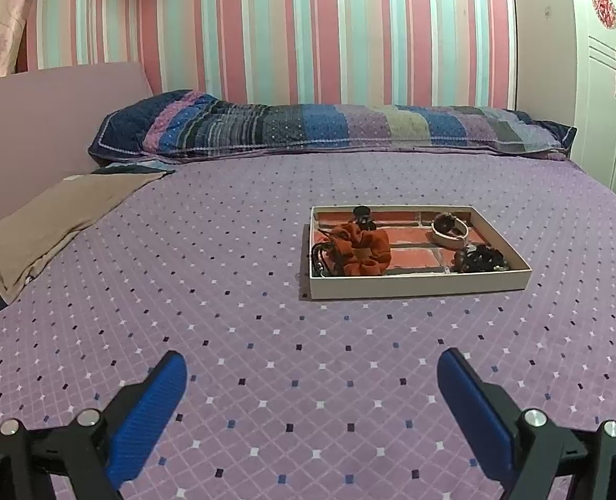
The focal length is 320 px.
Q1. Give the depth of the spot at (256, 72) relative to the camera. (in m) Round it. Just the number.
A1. 1.61

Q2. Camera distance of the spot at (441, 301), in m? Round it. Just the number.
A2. 0.40

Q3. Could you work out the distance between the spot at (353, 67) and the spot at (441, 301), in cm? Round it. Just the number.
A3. 161

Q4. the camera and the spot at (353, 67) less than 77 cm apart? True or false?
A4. false

